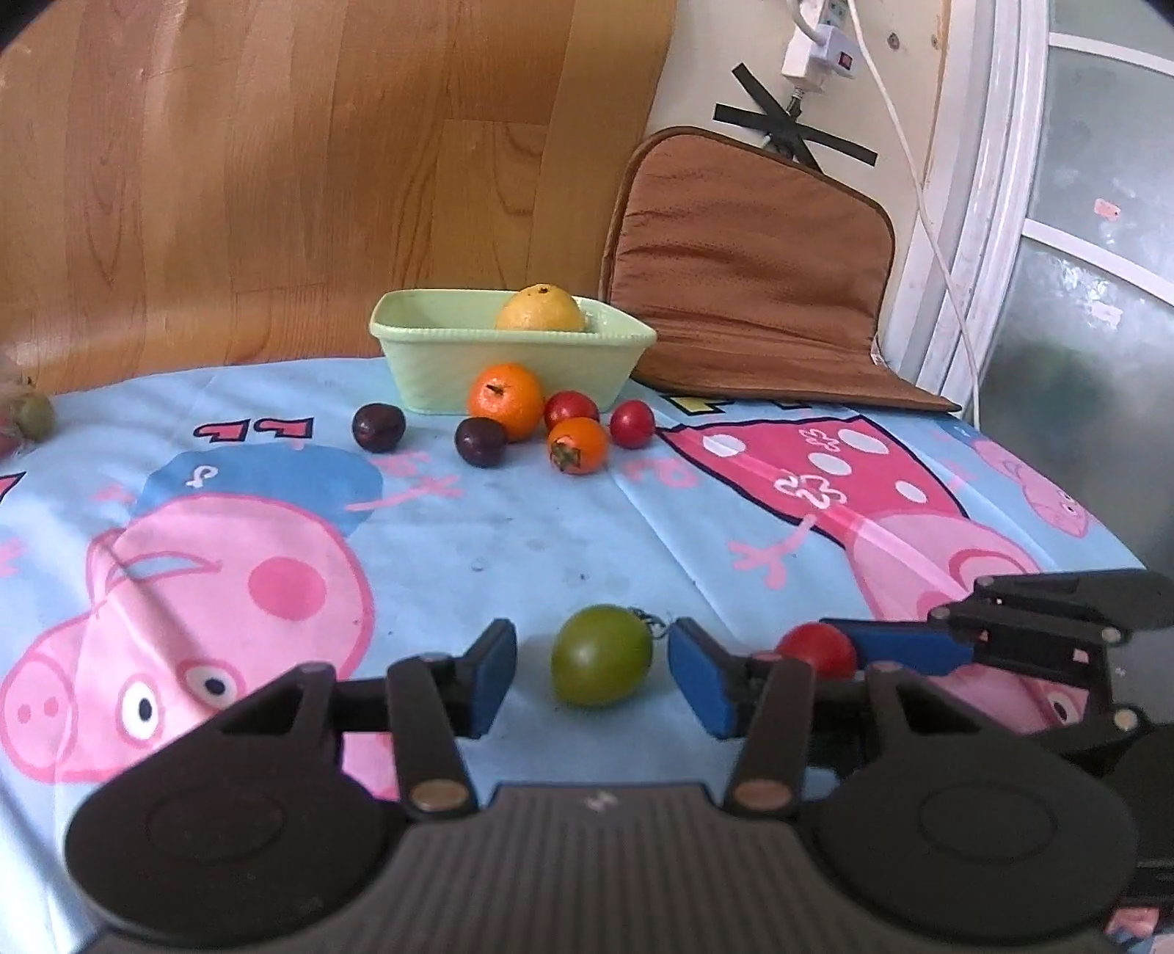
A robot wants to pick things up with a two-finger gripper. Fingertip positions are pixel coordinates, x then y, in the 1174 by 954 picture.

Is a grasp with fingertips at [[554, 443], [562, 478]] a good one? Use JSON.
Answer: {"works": true}

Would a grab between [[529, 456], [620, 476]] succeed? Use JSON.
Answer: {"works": true}

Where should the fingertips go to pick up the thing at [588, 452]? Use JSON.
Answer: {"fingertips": [[513, 465], [634, 454]]}

